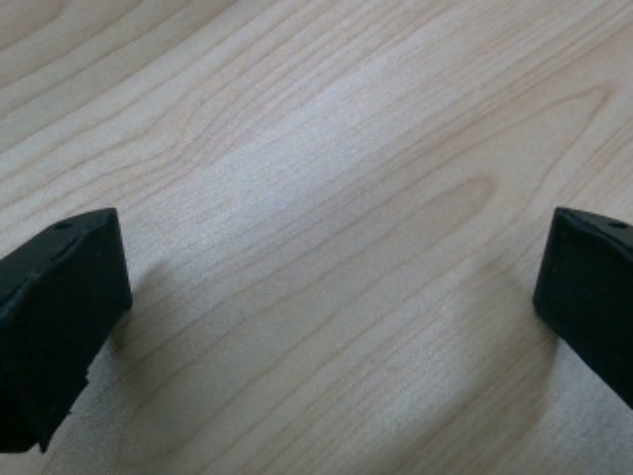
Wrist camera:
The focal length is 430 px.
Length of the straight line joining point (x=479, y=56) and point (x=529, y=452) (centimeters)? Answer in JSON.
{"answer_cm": 10.7}
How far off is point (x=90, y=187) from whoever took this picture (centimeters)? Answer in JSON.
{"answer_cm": 10.9}
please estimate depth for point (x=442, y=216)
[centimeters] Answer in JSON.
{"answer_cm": 11.0}
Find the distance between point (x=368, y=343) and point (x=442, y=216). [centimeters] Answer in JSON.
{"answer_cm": 3.8}
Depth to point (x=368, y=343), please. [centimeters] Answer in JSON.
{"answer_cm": 9.8}
